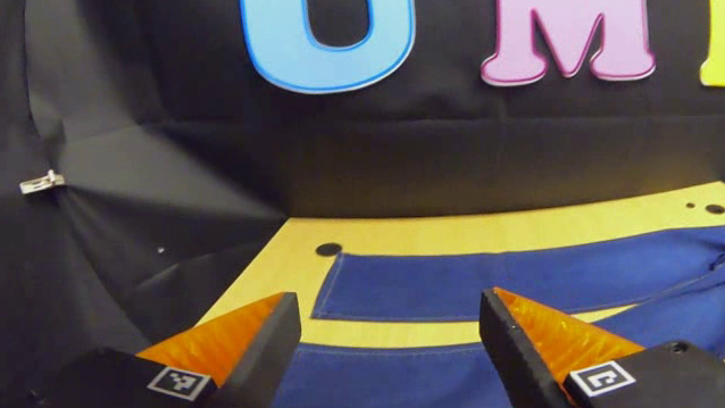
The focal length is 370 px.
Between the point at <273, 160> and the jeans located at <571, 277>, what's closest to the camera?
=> the jeans located at <571, 277>
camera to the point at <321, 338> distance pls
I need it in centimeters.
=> about 51.0 centimeters
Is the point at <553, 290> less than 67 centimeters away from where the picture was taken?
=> yes
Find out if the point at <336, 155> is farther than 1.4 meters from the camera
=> no
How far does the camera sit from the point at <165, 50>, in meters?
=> about 0.548 meters
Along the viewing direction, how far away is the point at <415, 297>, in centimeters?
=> about 56.8 centimeters
